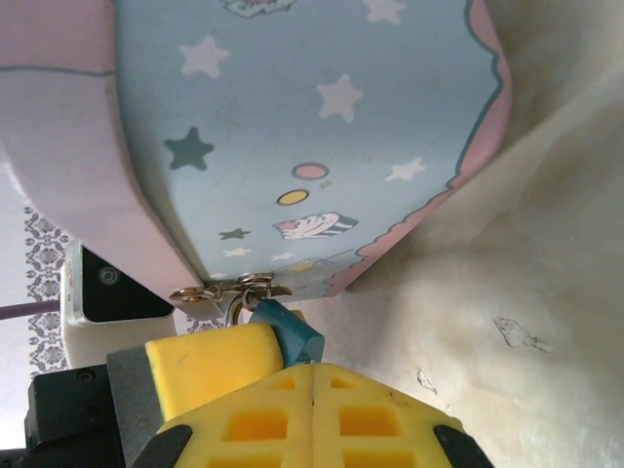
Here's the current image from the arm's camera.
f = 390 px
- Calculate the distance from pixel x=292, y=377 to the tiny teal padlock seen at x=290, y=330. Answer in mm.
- ~27 mm
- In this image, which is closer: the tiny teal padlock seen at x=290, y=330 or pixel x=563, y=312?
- Pixel x=563, y=312
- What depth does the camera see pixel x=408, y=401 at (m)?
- ~0.071 m
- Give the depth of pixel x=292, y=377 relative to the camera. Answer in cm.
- ~8.2 cm
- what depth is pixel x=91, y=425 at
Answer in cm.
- ~13.3 cm
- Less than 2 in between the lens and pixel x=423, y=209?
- No
